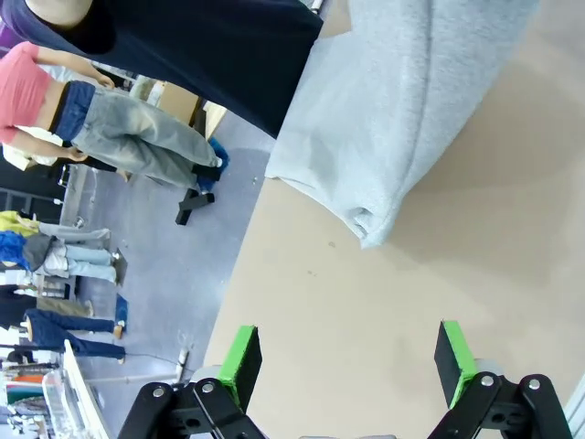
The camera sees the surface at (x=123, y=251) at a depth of 297.6 centimetres.
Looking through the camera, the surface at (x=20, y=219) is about 243.4 centimetres away.
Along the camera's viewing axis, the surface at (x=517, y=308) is 31.1 centimetres out.
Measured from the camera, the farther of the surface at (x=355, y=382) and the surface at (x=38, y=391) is the surface at (x=38, y=391).
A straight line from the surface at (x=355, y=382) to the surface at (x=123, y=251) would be 309.0 centimetres long.
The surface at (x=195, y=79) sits 51.3 centimetres from the camera.
